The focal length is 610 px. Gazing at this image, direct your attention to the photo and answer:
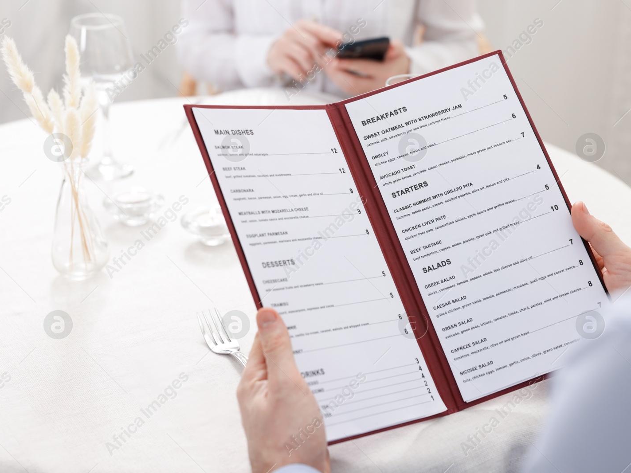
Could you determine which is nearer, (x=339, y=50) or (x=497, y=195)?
(x=497, y=195)

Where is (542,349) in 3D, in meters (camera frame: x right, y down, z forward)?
(0.25, 0.13, 0.67)

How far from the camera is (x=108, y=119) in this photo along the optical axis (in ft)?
3.95

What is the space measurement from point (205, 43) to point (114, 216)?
90cm

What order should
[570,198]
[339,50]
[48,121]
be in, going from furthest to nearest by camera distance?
[339,50] > [570,198] > [48,121]

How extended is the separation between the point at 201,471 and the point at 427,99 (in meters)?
0.48

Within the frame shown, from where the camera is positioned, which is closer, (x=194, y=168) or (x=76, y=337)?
(x=76, y=337)

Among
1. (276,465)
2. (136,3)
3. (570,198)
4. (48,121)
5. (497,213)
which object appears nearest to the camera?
(276,465)

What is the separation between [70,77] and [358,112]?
1.39 ft

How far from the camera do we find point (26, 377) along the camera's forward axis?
27.2 inches

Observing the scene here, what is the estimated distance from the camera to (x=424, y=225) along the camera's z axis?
0.69m

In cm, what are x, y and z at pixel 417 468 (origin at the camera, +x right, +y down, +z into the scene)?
(10, 23, 60)

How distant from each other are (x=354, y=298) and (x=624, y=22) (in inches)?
93.5

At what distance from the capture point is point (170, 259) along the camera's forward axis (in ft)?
2.98

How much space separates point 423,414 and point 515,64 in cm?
228

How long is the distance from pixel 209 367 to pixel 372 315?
21 centimetres

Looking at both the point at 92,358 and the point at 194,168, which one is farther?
the point at 194,168

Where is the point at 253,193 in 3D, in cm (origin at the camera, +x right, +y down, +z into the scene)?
(-7, -4, 64)

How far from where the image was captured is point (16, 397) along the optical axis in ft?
2.19

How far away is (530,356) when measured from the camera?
669 millimetres

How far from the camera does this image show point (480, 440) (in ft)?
2.06

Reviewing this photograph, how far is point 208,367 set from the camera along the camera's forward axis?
2.36 ft

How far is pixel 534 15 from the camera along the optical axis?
2506 millimetres
